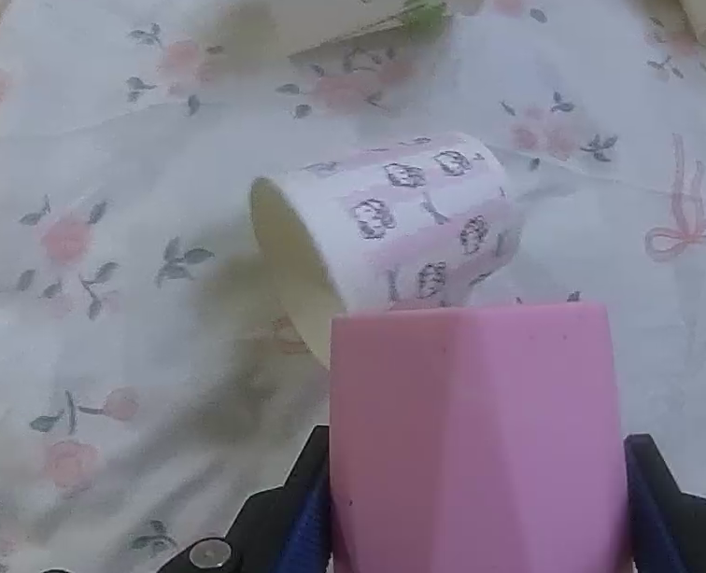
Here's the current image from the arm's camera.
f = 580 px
I'd like the distance from the camera to the spot at pixel 195,161.
8.6 inches
Is it the case that the spot at pixel 544,190 is closer to the camera than the spot at pixel 153,533?
no
What is the Euclidean distance between the spot at pixel 43,282 and the spot at pixel 31,376?
1.4 inches
Distance from camera to the spot at pixel 170,384: does it exceed 20 inches?
no
